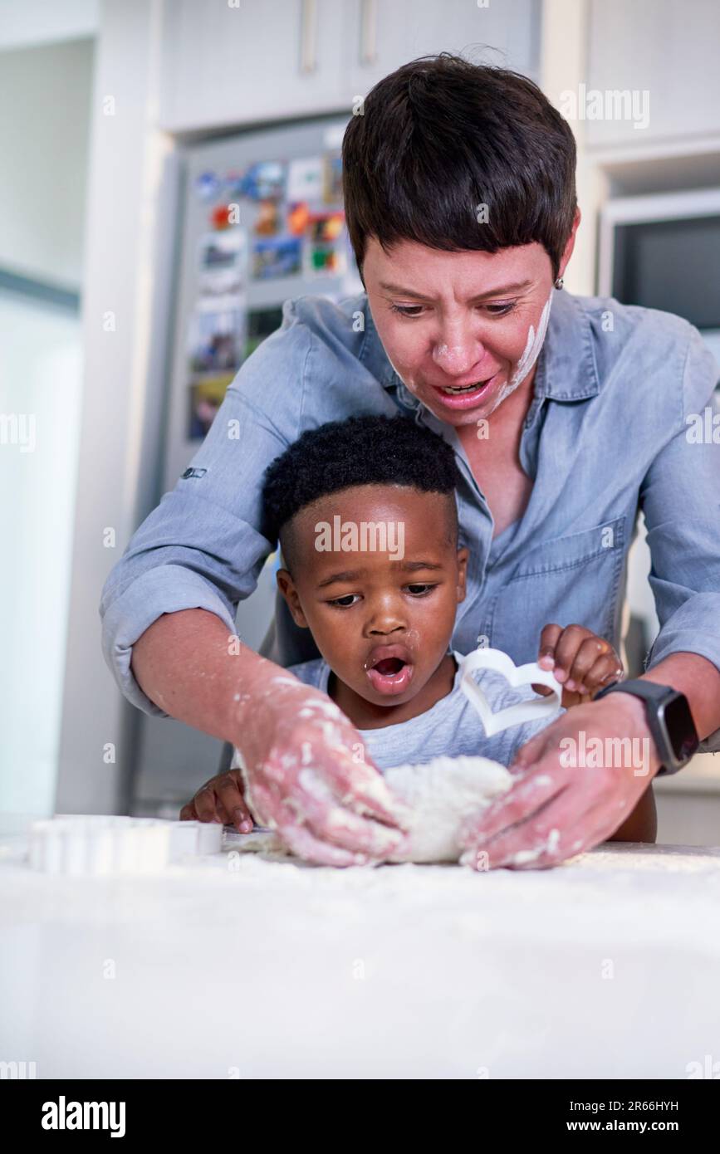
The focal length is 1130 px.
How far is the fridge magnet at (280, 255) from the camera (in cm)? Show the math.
Edges: (252, 258), (302, 258)
Real span ≈ 11.7 cm
Apparent span = 302 - 252 = 50 px
Depth = focal length · real span / apparent span = 1130 · 11.7 / 50 = 264.4 cm
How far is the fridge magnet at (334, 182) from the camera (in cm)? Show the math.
Edges: (334, 154), (332, 205)
Real span ≈ 11.4 cm
Apparent span = √((334 - 332)² + (205 - 154)²) = 51 px
Depth = focal length · real span / apparent span = 1130 · 11.4 / 51 = 252.6 cm
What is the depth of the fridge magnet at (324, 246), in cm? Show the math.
Edges: (328, 212), (327, 273)
Real span ≈ 13.9 cm
Apparent span = √((328 - 327)² + (273 - 212)²) = 61 px
Depth = focal length · real span / apparent span = 1130 · 13.9 / 61 = 257.5 cm
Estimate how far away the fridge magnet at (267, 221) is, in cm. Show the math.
Edges: (267, 201), (267, 236)
Real span ≈ 8.3 cm
Apparent span = 236 - 201 = 35 px
Depth = focal length · real span / apparent span = 1130 · 8.3 / 35 = 268.0 cm
